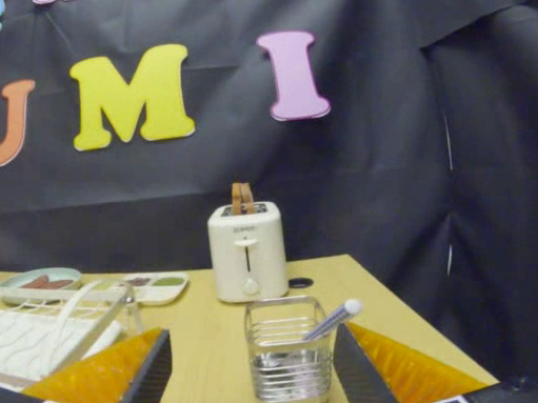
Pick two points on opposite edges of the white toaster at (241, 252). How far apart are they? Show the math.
Real size ~ 12.0 cm
Edge pixels: (212, 256), (283, 247)
Size in the image = sqrt((283 - 212)**2 + (256 - 247)**2) = 72 px
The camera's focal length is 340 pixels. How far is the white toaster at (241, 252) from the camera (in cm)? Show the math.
Depth = focal length * real size / size in the image = 340 * 12.0 / 72 = 56.7 cm
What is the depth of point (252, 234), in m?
0.548
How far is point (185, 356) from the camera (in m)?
0.376
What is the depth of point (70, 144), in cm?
84.6
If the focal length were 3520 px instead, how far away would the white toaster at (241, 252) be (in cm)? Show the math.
Depth = focal length * real size / size in the image = 3520 * 12.0 / 72 = 586.7 cm
